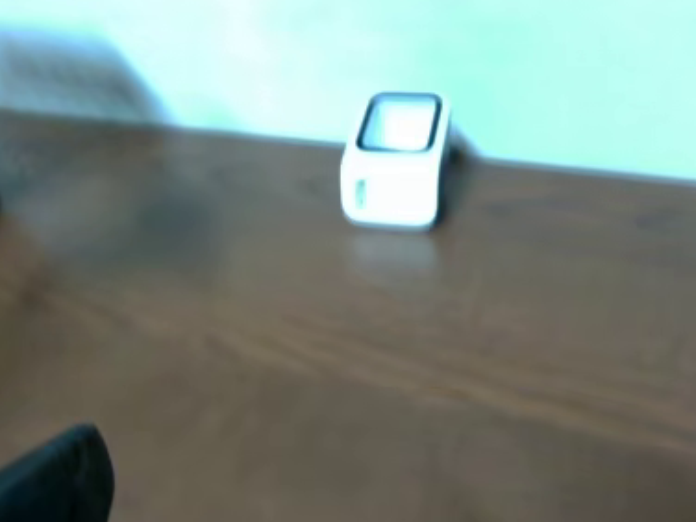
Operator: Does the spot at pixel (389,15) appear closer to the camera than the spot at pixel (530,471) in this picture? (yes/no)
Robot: No
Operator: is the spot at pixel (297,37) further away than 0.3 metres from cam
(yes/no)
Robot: Yes
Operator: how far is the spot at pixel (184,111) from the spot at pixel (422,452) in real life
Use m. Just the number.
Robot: 0.594
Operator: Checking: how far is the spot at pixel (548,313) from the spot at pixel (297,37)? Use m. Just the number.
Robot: 0.421
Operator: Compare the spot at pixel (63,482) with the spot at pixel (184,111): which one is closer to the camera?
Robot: spot at pixel (63,482)
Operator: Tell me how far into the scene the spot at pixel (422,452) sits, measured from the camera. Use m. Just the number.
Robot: 0.341
